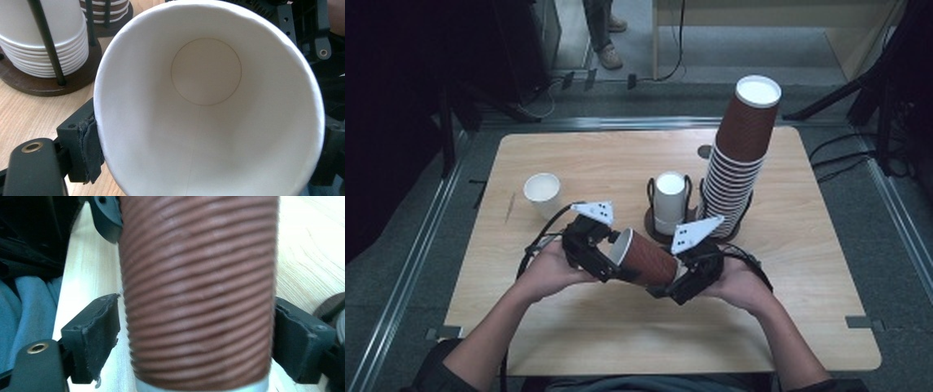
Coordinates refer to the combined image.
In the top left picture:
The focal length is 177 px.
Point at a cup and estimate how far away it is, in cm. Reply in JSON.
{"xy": [207, 118], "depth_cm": 12.7}
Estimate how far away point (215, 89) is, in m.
0.134
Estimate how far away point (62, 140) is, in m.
0.067
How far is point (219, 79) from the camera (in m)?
0.129
